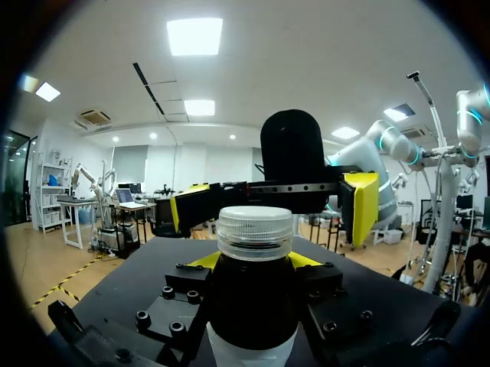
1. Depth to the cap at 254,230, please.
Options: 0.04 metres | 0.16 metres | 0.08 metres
0.08 metres
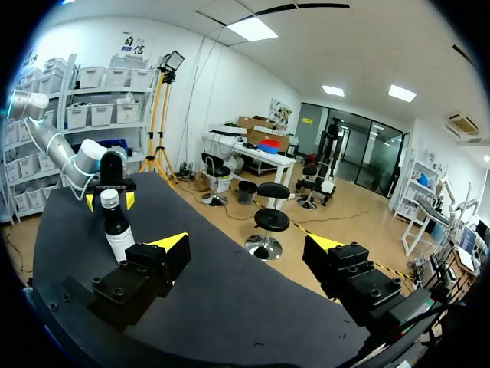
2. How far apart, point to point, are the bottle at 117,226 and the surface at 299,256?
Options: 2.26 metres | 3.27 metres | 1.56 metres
1.56 metres
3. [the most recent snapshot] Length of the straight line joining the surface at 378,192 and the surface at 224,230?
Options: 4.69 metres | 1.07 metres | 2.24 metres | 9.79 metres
4.69 metres
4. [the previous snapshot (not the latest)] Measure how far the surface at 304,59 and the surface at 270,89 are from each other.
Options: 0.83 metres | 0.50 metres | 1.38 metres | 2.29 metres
0.83 metres
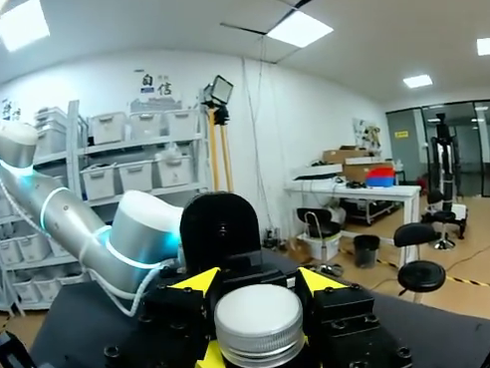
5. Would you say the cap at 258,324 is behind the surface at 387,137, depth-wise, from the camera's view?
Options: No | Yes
No
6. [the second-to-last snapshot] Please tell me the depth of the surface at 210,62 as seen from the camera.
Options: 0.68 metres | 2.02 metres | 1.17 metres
2.02 metres
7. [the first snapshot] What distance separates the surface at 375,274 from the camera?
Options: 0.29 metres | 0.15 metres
0.29 metres
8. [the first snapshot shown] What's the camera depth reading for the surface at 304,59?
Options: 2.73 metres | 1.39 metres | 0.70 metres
1.39 metres
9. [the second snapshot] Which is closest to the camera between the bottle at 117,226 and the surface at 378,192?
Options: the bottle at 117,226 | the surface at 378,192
the bottle at 117,226
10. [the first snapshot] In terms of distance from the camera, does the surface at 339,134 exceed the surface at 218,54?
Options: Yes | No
Yes
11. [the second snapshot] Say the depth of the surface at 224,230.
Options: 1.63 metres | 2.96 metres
1.63 metres
